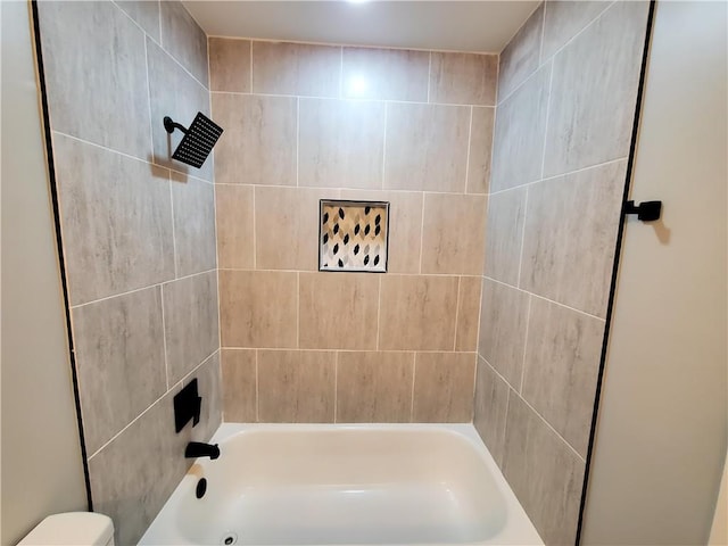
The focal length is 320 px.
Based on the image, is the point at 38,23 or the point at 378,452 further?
the point at 378,452

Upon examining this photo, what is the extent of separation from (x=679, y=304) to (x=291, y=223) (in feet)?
4.46

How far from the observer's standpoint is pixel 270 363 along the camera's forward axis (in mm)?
1633

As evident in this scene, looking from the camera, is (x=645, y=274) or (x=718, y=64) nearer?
(x=718, y=64)

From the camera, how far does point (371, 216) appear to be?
1582mm

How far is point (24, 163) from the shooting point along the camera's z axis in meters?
0.63

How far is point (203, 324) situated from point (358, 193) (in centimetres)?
93

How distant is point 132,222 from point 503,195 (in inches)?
55.2

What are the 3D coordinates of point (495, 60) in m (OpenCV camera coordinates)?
(0.61, -0.99, 1.48)

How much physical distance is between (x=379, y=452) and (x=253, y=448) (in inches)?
25.6

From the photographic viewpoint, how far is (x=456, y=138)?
4.98ft

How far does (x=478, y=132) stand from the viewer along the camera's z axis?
152 cm

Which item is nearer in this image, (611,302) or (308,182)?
(611,302)

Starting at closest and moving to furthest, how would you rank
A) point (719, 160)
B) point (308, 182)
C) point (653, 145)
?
point (719, 160) → point (653, 145) → point (308, 182)

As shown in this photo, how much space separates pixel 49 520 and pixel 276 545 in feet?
3.24

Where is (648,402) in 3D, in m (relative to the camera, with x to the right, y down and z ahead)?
(0.61, 0.28, 0.69)

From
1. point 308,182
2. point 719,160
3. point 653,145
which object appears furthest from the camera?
point 308,182

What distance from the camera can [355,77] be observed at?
146cm

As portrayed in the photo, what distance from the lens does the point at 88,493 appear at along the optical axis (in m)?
0.80

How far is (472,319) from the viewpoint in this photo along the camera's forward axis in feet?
5.36

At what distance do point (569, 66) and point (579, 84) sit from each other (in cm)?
10

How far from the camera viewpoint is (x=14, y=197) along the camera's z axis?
615mm

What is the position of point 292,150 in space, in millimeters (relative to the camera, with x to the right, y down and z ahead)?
(-332, -571, 1487)
